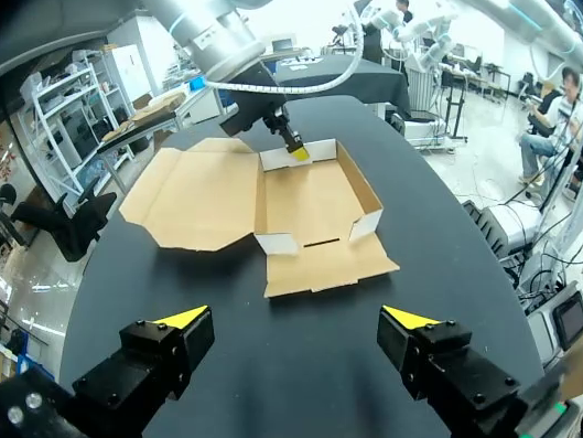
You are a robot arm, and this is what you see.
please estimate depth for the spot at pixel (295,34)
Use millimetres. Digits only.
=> 3267
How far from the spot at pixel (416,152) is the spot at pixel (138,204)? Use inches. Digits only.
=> 19.5
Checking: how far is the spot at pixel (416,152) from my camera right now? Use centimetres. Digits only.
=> 40.7
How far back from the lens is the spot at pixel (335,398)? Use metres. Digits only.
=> 0.161
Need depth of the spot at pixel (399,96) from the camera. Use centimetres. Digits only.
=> 109.6
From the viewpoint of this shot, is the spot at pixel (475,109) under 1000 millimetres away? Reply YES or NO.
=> NO
